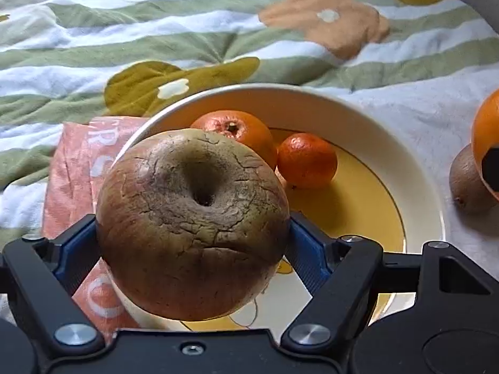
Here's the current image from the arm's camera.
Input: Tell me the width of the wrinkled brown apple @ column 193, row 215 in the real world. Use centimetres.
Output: 6.0 cm
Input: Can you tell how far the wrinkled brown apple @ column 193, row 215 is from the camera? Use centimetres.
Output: 11.4 cm
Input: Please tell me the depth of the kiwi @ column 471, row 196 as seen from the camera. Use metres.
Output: 0.219 m
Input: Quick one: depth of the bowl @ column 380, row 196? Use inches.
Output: 9.3 in
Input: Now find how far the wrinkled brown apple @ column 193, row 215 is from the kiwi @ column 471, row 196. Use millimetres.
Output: 218 mm
